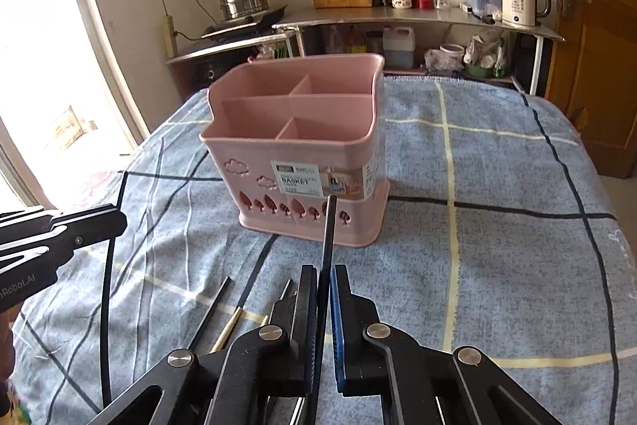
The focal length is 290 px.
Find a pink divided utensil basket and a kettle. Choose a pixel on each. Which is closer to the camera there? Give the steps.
Pink divided utensil basket: pixel (326, 142), depth ≈ 19.0 cm
Kettle: pixel (513, 12), depth ≈ 73.2 cm
Compare the depths: 19.0 < 73.2
Answer: pink divided utensil basket
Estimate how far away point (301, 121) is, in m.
0.24
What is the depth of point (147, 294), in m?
0.25
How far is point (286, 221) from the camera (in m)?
0.27
